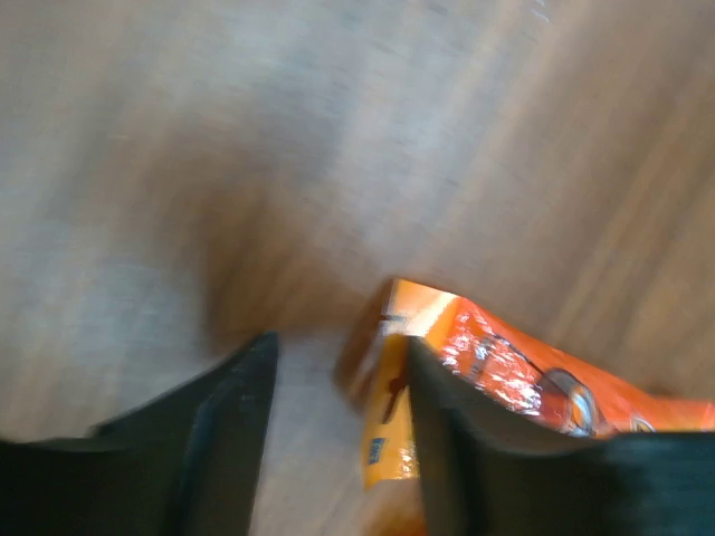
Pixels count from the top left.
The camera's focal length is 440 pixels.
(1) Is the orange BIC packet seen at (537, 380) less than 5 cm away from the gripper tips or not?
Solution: No.
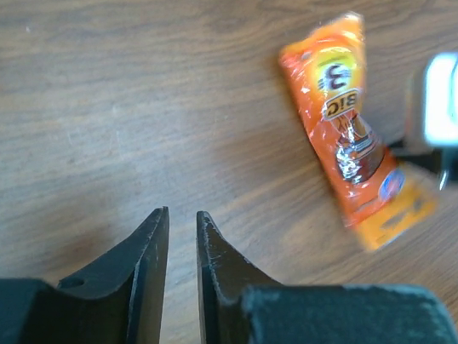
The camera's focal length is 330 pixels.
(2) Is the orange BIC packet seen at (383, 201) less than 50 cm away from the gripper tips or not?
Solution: Yes.
